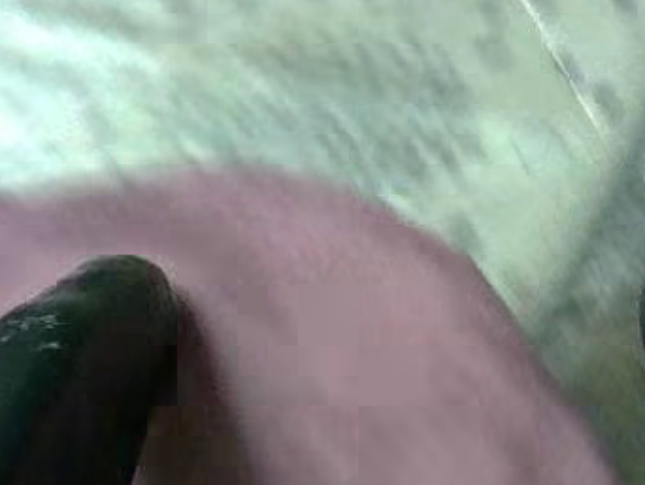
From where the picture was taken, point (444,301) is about 4.4 in away.
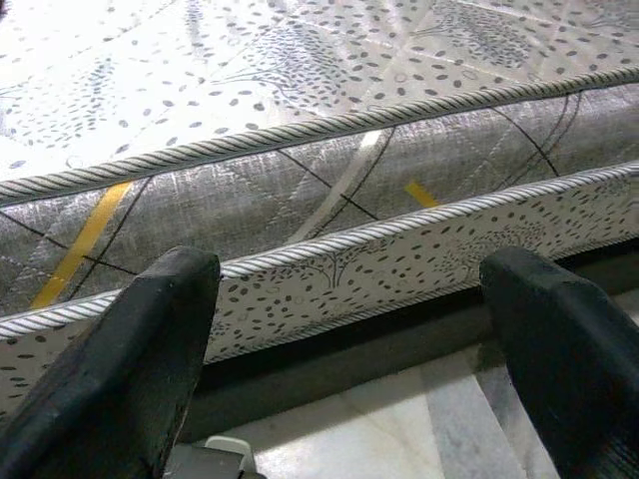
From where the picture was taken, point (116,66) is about 10.4 in away.
